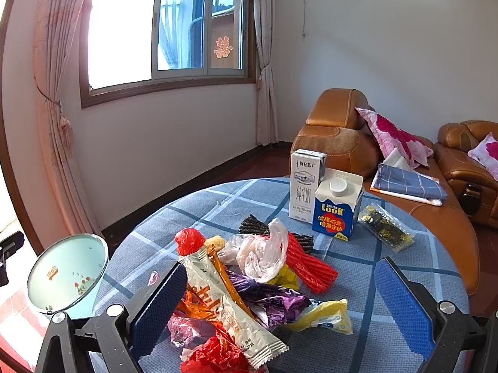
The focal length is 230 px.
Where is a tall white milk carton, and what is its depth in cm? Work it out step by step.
Location: (305, 187)
Opposite edges: (304, 221), (308, 150)
Apparent size = √((308 − 304)² + (221 − 150)²) = 71 px
Real size ≈ 13.6 cm
Depth = focal length × real size / apparent size = 230 × 13.6 / 71 = 44.1 cm
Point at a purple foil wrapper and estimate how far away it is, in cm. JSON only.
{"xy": [270, 301], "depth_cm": 20.6}
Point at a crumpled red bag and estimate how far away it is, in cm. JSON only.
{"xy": [214, 360], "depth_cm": 13.6}
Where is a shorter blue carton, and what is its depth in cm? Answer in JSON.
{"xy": [336, 209], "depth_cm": 38.3}
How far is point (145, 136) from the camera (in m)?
1.34
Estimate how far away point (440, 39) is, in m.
1.57
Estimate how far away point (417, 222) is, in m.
0.42
